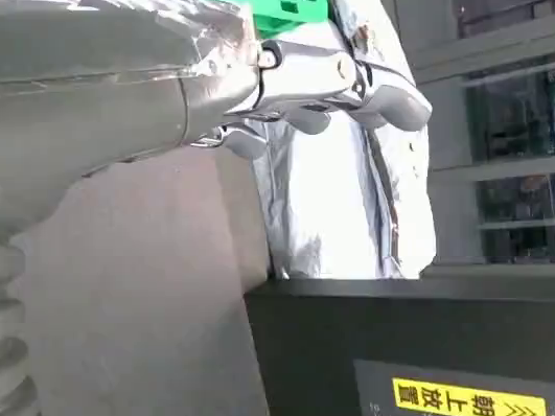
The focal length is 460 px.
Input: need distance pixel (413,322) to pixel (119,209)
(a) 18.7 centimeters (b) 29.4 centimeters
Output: a
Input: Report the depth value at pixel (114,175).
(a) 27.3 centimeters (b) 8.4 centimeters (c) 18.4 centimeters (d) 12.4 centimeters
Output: a
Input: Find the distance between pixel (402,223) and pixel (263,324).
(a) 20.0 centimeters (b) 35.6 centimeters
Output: a
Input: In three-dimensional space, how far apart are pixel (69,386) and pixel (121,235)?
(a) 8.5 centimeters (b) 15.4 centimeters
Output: a
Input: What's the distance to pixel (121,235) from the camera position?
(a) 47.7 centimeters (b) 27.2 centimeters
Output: b
